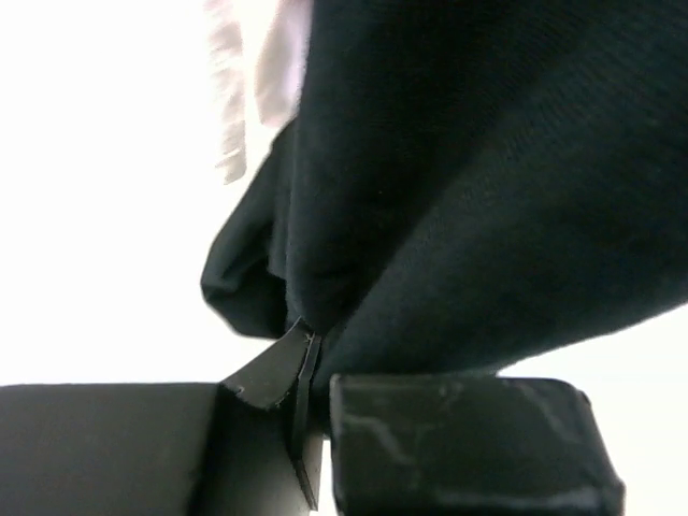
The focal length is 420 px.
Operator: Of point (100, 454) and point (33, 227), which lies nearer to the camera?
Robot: point (100, 454)
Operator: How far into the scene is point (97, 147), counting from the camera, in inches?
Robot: 12.7 inches
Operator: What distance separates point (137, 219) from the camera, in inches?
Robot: 12.2 inches
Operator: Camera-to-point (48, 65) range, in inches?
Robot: 13.3 inches
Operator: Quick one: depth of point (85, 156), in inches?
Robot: 12.6 inches
